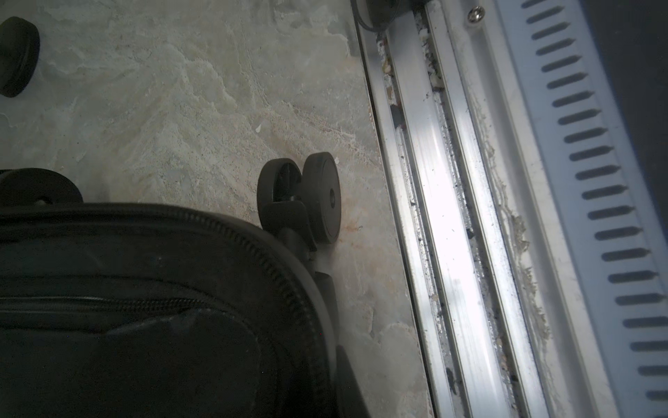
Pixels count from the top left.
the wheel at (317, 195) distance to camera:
13 centimeters
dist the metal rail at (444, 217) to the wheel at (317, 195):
9 centimeters
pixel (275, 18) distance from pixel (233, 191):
15 centimeters
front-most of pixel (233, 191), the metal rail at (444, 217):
the metal rail at (444, 217)
